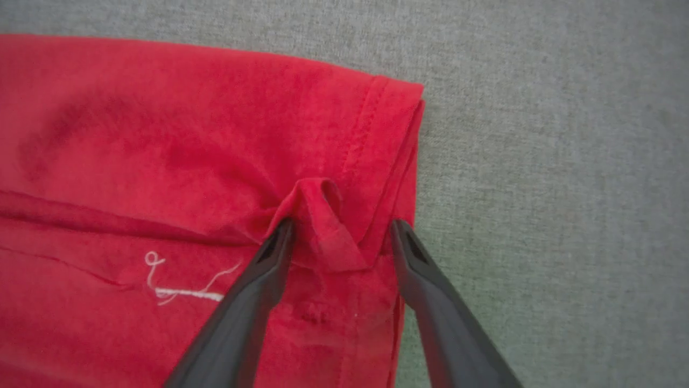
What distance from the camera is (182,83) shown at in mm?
93

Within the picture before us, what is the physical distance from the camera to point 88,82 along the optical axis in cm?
9.2

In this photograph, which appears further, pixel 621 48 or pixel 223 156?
pixel 621 48

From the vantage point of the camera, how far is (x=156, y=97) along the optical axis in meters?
0.092

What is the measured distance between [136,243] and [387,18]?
138 mm

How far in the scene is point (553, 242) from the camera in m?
0.109

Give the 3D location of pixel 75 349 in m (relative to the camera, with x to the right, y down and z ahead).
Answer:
(-0.095, 0.055, 0.089)

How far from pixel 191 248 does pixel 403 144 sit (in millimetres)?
86

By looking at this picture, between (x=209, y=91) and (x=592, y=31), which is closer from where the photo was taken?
(x=209, y=91)

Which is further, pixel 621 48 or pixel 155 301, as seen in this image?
pixel 621 48

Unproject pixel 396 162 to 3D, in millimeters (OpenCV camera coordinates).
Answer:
(20, -12, 100)

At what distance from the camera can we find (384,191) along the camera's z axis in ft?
0.323

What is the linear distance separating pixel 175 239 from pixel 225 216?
2.1 cm

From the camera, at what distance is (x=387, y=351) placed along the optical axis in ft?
0.317

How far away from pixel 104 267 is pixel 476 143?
150mm

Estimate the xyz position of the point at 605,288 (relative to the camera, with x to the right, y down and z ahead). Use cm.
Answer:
(11.3, 4.1, 10.9)

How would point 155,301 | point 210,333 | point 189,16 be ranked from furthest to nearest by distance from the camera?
point 189,16 > point 155,301 > point 210,333

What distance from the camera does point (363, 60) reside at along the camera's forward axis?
0.375ft

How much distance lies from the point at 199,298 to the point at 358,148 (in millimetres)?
76

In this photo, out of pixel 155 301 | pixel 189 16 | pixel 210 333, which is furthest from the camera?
pixel 189 16

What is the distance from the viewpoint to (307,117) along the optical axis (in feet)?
0.316

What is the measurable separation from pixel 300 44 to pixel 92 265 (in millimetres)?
116

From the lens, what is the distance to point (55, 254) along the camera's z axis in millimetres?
91
